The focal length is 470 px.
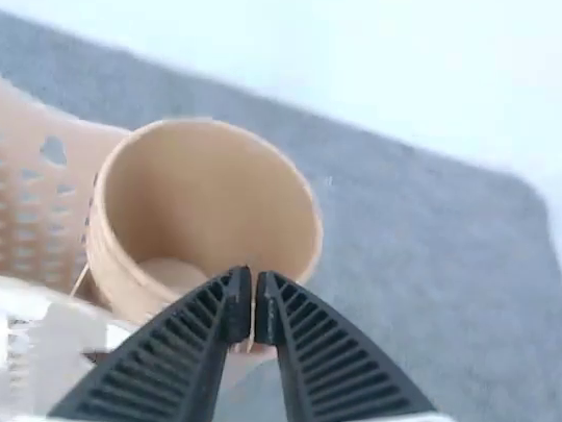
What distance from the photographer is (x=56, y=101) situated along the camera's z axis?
377 millimetres

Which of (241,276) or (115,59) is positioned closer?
(241,276)

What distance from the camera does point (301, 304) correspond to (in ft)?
0.386

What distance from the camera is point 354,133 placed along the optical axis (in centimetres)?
50.3

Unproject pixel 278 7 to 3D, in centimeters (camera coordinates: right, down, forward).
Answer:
(-0.2, -16.8, 38.8)

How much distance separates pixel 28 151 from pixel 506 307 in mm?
434

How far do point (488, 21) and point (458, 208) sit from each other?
0.194m

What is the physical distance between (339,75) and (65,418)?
0.411 meters

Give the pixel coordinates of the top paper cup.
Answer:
(206,203)

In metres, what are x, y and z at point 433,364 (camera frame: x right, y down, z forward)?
(0.127, 0.127, 0.391)

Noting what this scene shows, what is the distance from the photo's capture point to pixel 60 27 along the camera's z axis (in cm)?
40.6

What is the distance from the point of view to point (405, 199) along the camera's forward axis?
1.582ft

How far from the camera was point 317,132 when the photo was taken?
0.481m

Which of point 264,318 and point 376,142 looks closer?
point 264,318

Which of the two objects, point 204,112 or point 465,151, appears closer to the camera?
point 204,112

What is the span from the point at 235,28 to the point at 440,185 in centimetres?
27.6

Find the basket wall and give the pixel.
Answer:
[8, 162]

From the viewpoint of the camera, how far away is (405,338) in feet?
1.290

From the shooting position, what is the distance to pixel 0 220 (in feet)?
0.748
